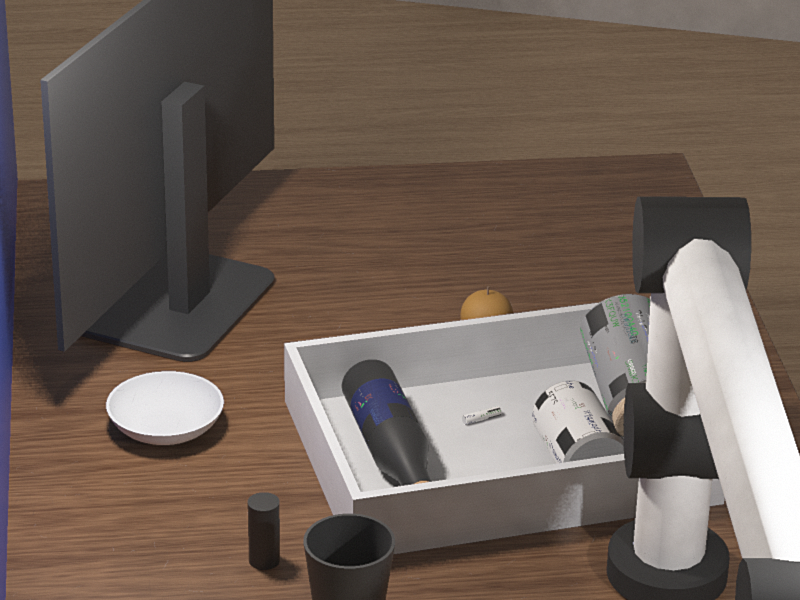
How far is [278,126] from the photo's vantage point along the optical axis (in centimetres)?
474.0

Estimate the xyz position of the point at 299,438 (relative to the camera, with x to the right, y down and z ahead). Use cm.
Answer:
(-10.9, 15.0, 263.9)

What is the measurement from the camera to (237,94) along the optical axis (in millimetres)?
2896

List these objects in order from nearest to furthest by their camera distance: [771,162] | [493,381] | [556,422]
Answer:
1. [556,422]
2. [493,381]
3. [771,162]

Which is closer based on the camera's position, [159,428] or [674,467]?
[674,467]

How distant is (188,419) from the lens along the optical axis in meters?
2.660

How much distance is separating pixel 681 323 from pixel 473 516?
37.8 cm

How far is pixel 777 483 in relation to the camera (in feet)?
6.673

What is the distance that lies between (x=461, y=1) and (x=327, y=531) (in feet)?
9.944

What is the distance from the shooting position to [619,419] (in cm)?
251.3

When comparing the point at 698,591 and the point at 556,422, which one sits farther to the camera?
the point at 556,422

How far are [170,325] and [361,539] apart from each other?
1.845ft

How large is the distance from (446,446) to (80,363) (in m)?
0.441

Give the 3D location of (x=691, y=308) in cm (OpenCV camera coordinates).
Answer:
(26.2, 0.8, 219.2)

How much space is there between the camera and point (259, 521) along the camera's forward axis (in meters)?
2.408

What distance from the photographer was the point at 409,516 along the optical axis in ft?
8.023

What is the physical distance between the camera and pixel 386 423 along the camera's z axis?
2559 millimetres
